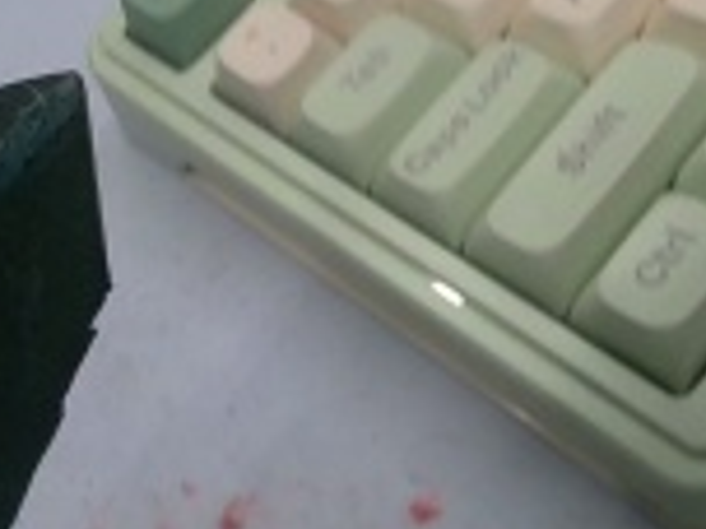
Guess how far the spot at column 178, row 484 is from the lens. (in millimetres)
approximately 171 millimetres
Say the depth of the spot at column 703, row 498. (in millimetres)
approximately 120 millimetres
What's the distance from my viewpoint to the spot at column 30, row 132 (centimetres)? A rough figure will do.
approximately 9 centimetres
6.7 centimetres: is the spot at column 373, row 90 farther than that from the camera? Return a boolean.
true
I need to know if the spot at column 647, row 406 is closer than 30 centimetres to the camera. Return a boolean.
true
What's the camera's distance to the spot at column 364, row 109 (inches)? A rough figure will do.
approximately 6 inches
